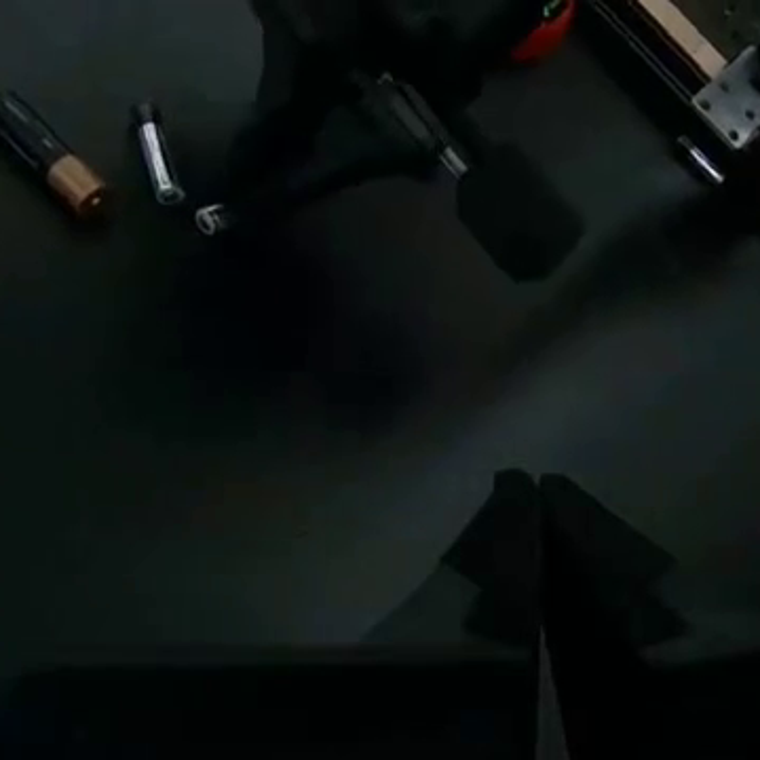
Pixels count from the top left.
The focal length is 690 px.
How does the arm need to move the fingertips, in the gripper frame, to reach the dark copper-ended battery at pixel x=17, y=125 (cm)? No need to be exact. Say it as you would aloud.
Left by sixteen centimetres, up by six centimetres, forward by fifteen centimetres

